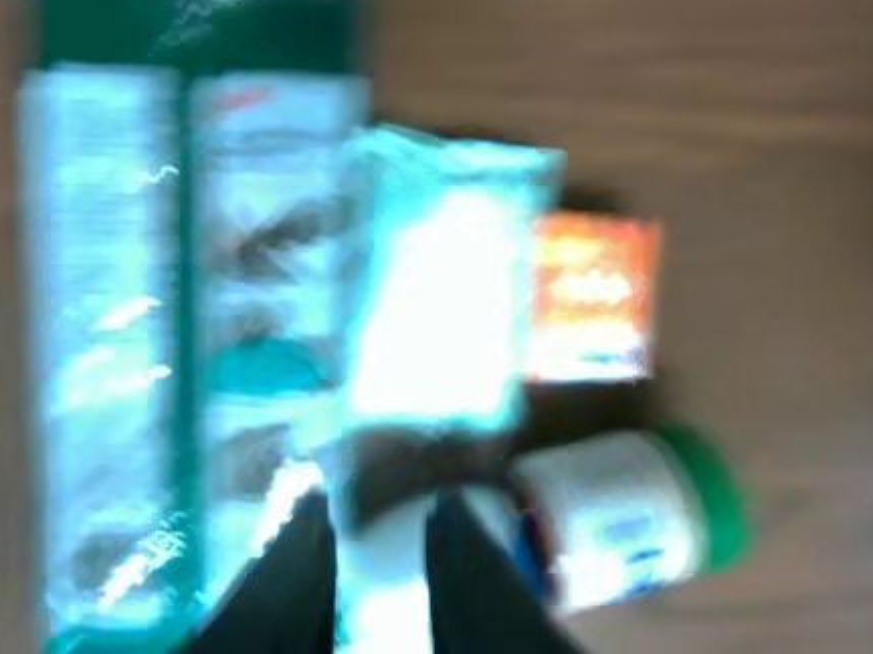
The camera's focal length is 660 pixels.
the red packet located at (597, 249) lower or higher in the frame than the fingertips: Higher.
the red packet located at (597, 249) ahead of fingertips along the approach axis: 19.8 cm.
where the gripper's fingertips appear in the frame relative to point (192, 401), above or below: Below.
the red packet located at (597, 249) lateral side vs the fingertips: Right.
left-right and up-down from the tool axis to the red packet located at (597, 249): 9.7 cm to the right, 3.8 cm down.
